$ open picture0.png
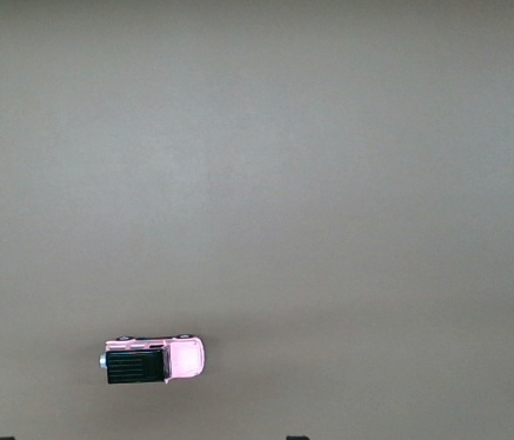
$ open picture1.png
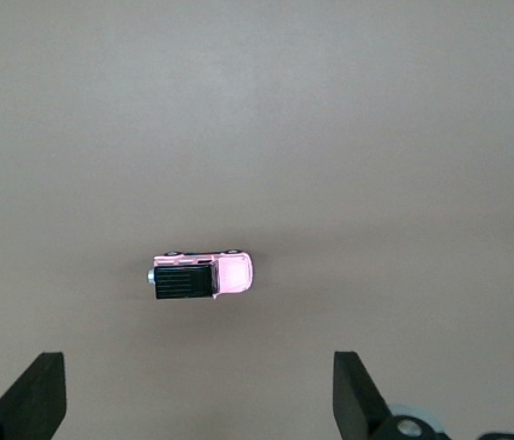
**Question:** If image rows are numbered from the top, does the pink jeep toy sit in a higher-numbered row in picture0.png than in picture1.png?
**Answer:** yes

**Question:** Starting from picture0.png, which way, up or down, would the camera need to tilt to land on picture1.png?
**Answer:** down

